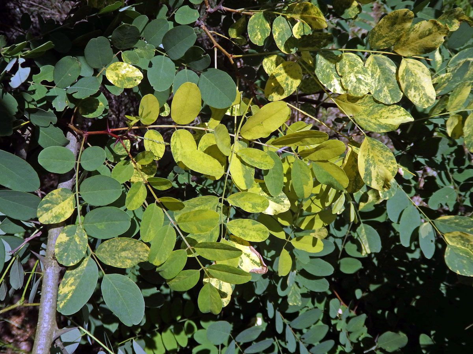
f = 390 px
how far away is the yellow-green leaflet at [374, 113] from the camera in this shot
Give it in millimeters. Around 278 mm.
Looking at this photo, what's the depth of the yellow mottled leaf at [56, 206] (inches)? Around 10.5 in.
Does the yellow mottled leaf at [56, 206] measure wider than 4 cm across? No.
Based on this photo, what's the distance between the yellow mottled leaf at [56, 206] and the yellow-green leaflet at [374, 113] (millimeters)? Around 229 mm.
